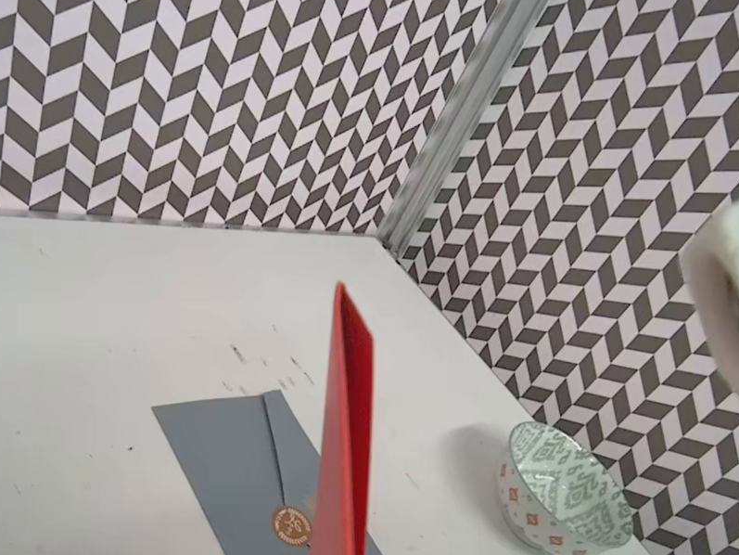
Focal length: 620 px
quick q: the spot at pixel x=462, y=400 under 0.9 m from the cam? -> Yep.
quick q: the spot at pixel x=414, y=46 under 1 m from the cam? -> Yep.
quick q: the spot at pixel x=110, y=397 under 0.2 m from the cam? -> Nope.
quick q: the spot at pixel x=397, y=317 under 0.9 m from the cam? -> Yep.
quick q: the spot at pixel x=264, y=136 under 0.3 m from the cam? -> Nope.
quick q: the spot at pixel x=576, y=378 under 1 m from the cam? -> Yep.
